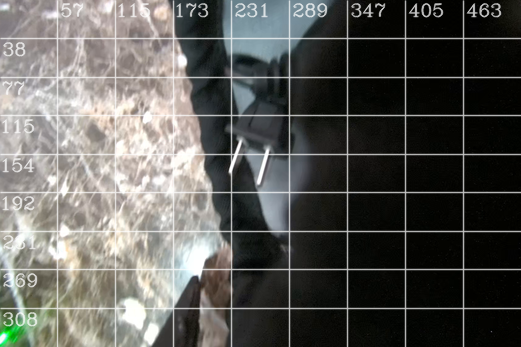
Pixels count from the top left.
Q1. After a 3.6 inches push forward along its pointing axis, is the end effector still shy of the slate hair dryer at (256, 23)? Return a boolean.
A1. false

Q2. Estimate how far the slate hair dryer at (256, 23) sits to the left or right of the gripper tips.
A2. That's 0.5 inches right.

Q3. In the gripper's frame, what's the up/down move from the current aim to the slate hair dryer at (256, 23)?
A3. Jog 4.1 inches up.

